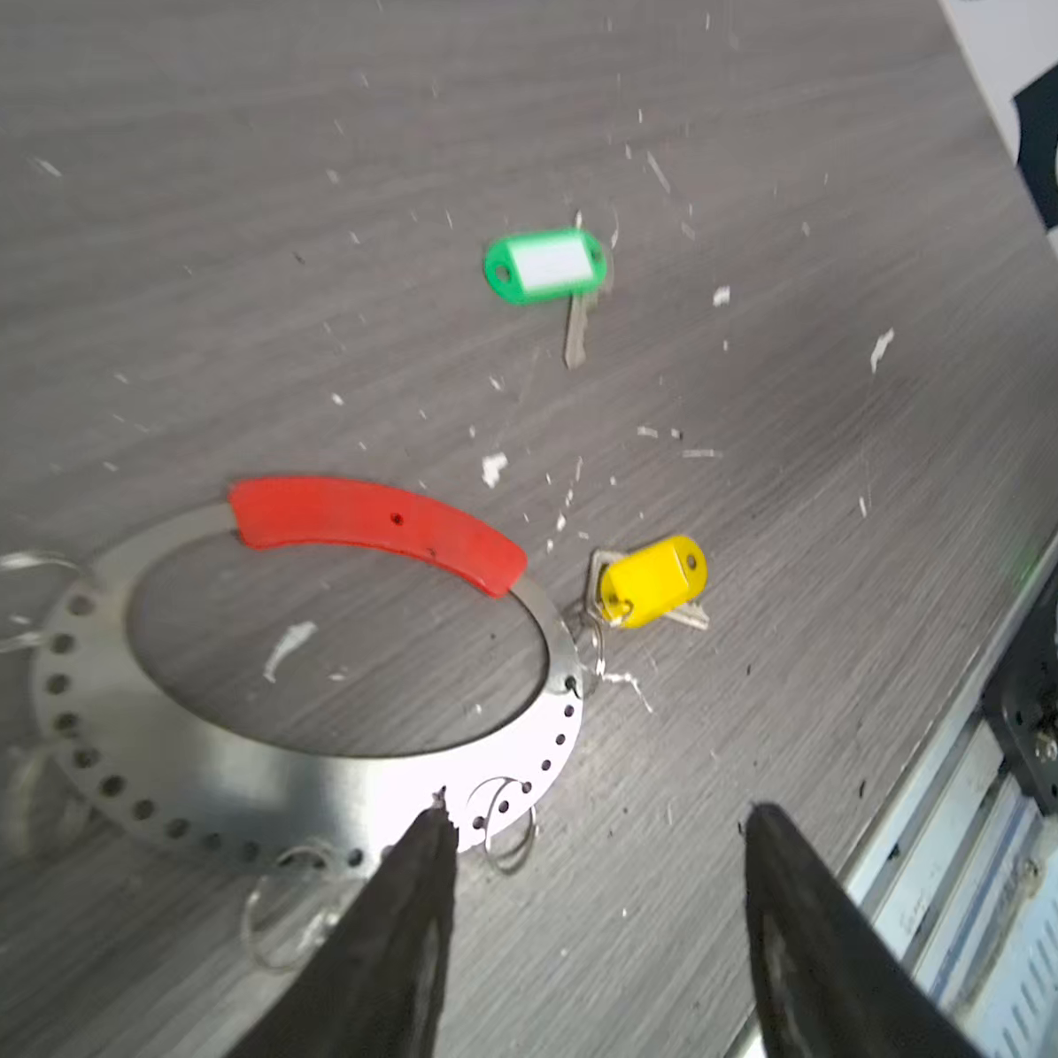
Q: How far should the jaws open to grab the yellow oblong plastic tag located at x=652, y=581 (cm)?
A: approximately 2.4 centimetres
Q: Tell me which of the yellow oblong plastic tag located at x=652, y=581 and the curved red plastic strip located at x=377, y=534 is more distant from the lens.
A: the yellow oblong plastic tag
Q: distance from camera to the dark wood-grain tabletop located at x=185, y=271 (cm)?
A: approximately 16.0 centimetres
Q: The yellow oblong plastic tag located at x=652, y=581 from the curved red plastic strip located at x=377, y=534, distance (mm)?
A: approximately 93 millimetres
